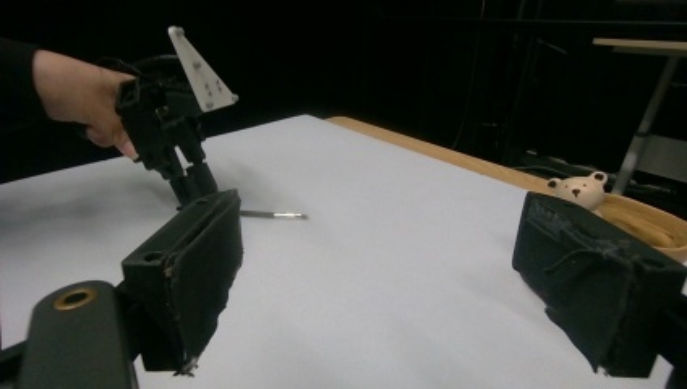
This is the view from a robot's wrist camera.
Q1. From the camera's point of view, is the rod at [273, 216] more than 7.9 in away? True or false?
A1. True

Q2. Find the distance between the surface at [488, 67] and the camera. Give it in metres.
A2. 1.471

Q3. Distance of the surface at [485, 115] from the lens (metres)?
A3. 1.691

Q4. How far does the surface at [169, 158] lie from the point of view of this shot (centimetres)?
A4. 34.2

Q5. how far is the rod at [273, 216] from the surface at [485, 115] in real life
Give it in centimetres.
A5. 156.4

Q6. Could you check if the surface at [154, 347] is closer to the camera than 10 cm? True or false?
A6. True

